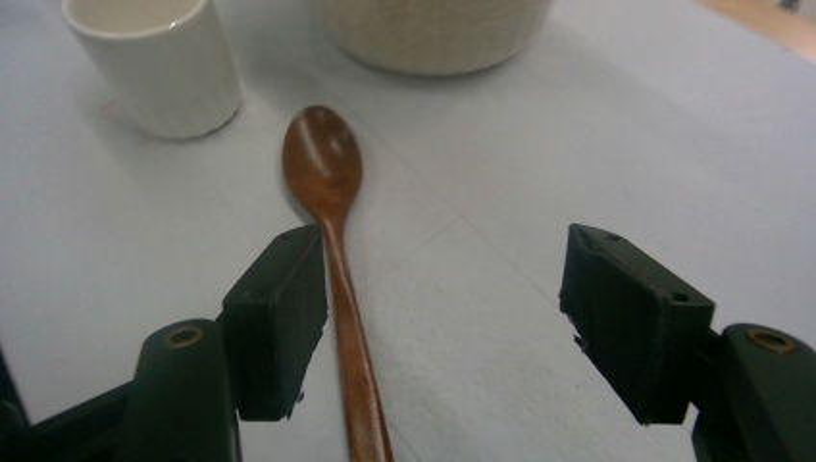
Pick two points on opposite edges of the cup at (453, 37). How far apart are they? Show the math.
Physical span ≈ 12.1 cm
Opposite edges: (333, 37), (530, 37)
Apparent span = 530 − 333 = 197 px
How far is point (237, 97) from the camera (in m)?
0.245
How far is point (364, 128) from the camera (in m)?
0.250
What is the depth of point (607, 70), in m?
0.290
